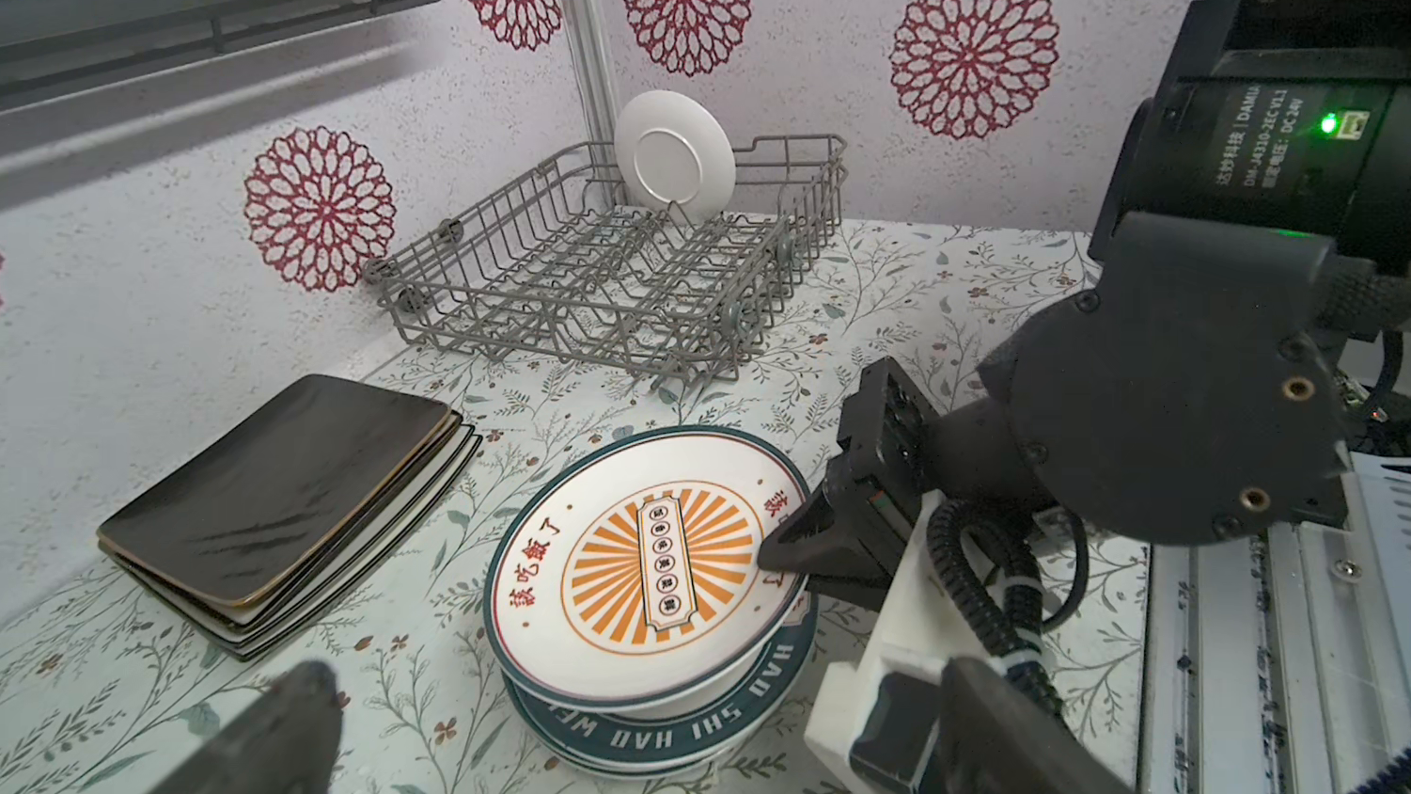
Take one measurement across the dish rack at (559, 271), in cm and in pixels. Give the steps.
True size ≈ 53.3 cm
Edges: (364, 273), (815, 259)
Size in the image = √((815 - 364)² + (273 - 259)²) = 451 px
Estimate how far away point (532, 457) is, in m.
0.548
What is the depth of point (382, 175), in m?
0.765
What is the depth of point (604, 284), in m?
0.782
